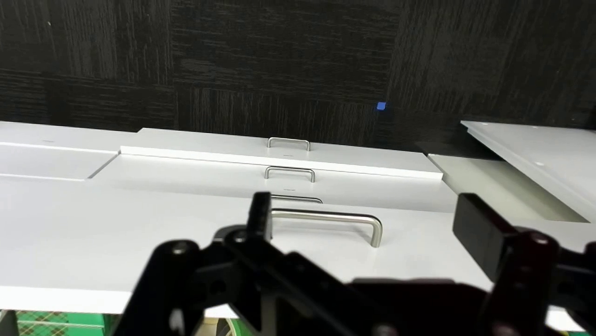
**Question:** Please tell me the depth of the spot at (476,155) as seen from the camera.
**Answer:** Around 114.6 cm.

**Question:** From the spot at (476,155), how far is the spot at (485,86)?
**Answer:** Around 23.1 cm.

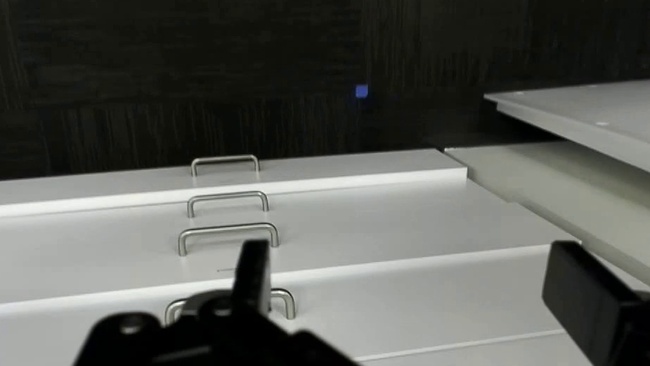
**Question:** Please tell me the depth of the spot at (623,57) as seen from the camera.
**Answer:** Around 114.5 cm.

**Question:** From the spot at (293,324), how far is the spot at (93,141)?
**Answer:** Around 73.1 cm.

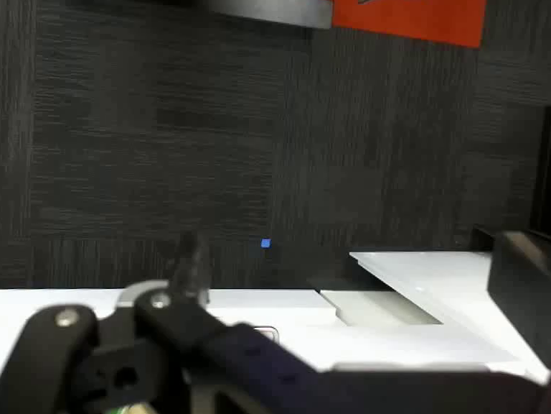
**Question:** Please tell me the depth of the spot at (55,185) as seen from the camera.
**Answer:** Around 130.0 cm.

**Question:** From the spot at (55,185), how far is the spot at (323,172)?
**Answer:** Around 72.4 cm.

